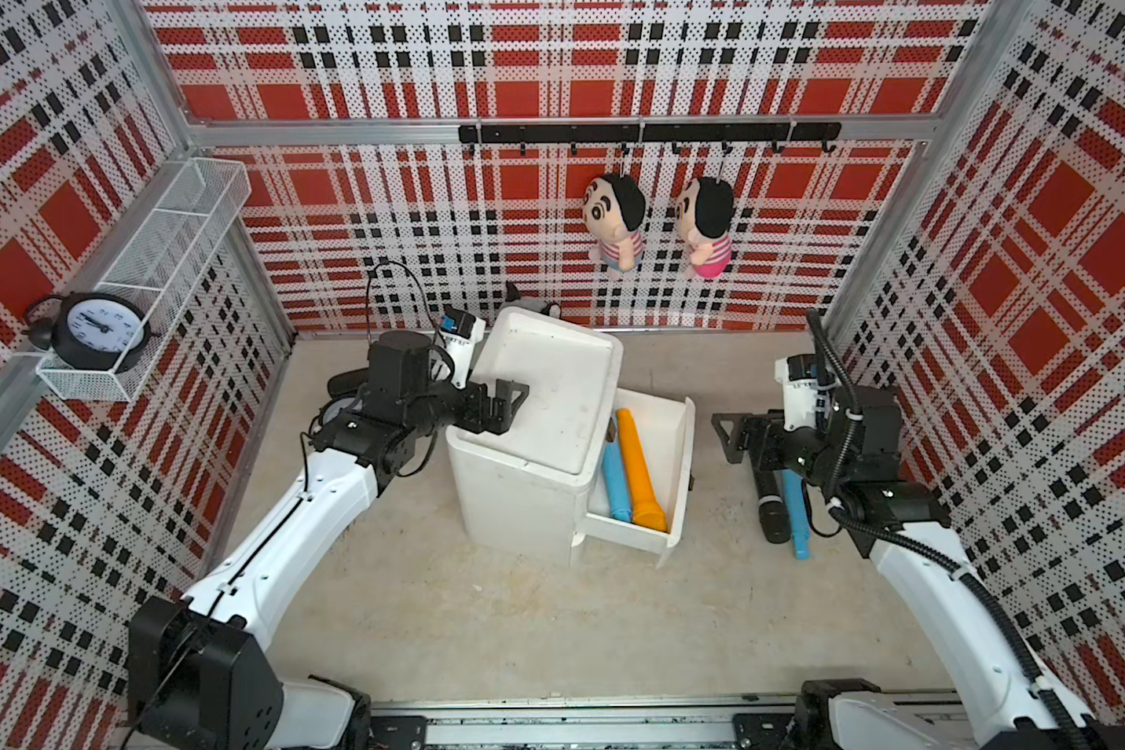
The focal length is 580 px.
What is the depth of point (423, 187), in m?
1.017
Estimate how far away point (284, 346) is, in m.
1.260
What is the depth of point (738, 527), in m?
0.957
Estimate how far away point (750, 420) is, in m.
0.702
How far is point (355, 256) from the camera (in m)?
1.135
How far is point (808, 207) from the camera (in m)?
1.054
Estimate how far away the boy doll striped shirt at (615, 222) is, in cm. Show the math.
Endpoints: (615, 173), (615, 272)
Real size ≈ 16.4 cm
Apparent size = 272 - 173 = 99 px
Distance from the camera = focal length × real size / apparent size = 580 × 16.4 / 99 = 96.1 cm
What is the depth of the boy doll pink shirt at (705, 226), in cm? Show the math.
Endpoints: (705, 175), (705, 277)
Real size ≈ 16.8 cm
Apparent size = 277 - 175 = 102 px
Distance from the camera = focal length × real size / apparent size = 580 × 16.8 / 102 = 95.5 cm
